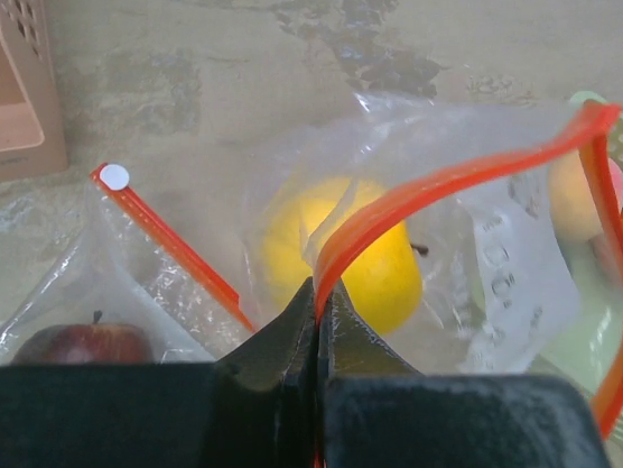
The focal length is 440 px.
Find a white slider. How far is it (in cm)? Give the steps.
Location: (114, 176)
Endpoints: (104, 166), (124, 186)
Size in the image = sqrt((124 - 104)^2 + (186 - 166)^2) = 28 px
True size ≈ 1.7 cm
Distance from the camera = focal length * true size / size in the image = 440 * 1.7 / 28 = 26.7 cm
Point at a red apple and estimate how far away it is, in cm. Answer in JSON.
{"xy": [82, 342], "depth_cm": 22.8}
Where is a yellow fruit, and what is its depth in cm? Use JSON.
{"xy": [382, 282], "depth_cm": 18.1}
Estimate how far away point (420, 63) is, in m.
0.423
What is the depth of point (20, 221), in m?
0.304
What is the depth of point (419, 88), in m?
0.413
